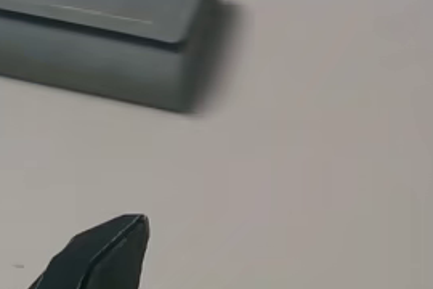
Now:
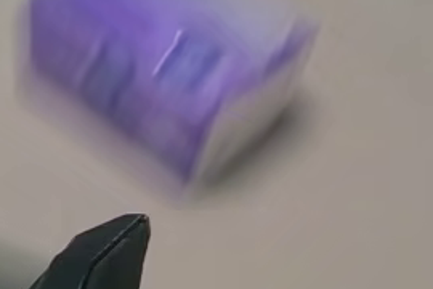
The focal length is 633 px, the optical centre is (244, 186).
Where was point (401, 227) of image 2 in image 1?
out of view
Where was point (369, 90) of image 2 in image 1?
out of view
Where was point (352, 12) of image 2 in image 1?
out of view
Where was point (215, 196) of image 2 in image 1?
out of view
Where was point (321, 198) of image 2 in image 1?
out of view
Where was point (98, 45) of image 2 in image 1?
out of view
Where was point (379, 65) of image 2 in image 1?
out of view
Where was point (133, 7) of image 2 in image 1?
out of view
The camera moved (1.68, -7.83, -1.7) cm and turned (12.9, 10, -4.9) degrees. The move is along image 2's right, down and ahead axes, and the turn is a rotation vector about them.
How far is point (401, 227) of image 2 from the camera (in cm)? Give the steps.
Match in image 1: out of view, so can't triangulate
Estimated depth: about 38.2 cm
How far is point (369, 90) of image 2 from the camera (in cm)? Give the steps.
Match in image 1: out of view, so can't triangulate
Estimated depth: about 47.4 cm
